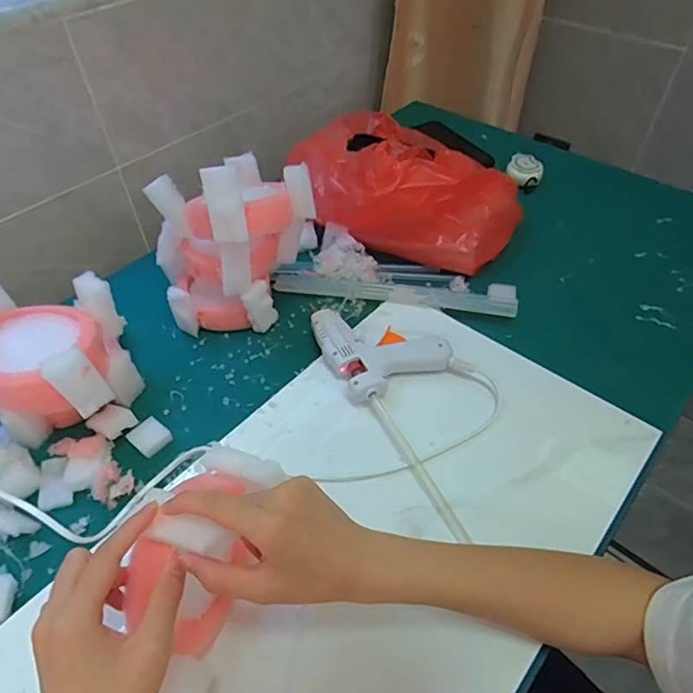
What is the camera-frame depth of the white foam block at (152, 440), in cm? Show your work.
Edges: (135, 448), (164, 425)
True size across the view ≈ 3.3 cm
Size in pixels = sqrt((164 - 135)^2 + (448 - 425)^2) = 37 px
Focal length ≈ 510 px
Depth = focal length * true size / size in pixels = 510 * 3.3 / 37 = 45.5 cm
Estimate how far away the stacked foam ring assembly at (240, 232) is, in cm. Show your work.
Edges: (230, 157), (230, 331)
True size across the view ≈ 17.7 cm
Size in pixels = 331 - 157 = 174 px
Depth = focal length * true size / size in pixels = 510 * 17.7 / 174 = 51.9 cm
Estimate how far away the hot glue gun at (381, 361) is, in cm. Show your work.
Edges: (310, 319), (453, 356)
True size across the view ≈ 14.8 cm
Size in pixels = sqrt((453 - 310)^2 + (356 - 319)^2) = 148 px
Depth = focal length * true size / size in pixels = 510 * 14.8 / 148 = 51.0 cm
